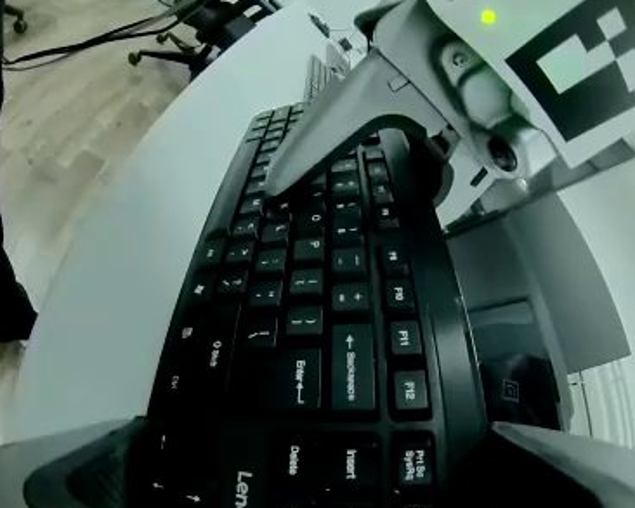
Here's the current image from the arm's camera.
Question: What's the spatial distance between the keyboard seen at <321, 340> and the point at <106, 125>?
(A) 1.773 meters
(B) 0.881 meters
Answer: (A) 1.773 meters

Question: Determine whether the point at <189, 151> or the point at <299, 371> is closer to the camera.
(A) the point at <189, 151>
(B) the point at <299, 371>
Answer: (B) the point at <299, 371>

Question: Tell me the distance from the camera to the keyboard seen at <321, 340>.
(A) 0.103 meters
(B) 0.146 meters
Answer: (A) 0.103 meters

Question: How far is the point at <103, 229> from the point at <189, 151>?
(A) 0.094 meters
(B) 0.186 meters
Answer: (A) 0.094 meters

